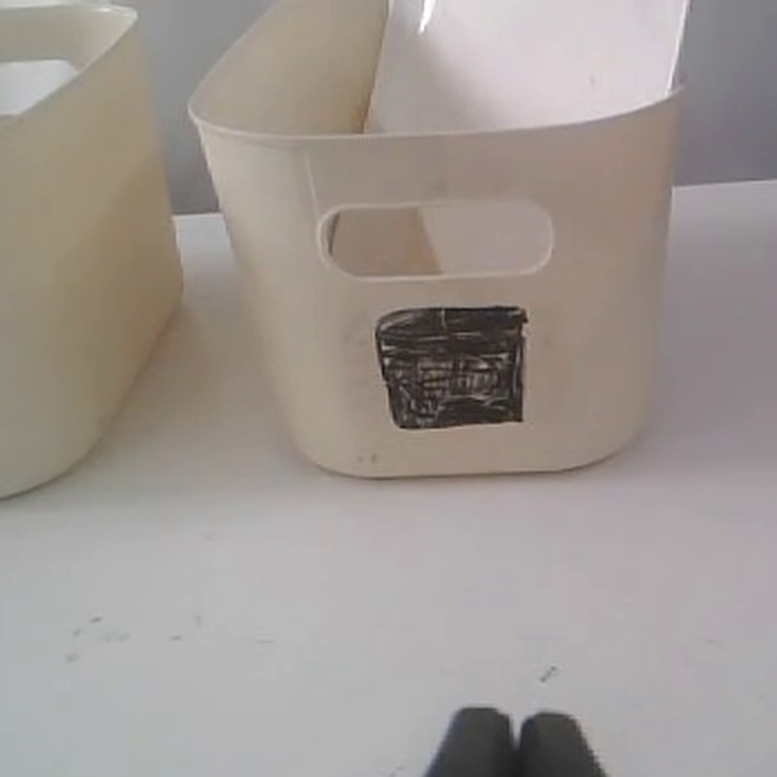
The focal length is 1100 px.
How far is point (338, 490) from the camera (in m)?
0.456
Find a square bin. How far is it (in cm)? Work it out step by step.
Position in the image: (583, 336)
Opposite edges: (231, 238), (666, 238)
Size in pixels = 666 − 231 = 435 px
Real size ≈ 15.4 cm
Distance from the camera = focal length × real size / size in pixels = 1100 × 15.4 / 435 = 38.9 cm
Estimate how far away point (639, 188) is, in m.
0.360
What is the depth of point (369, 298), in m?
0.383
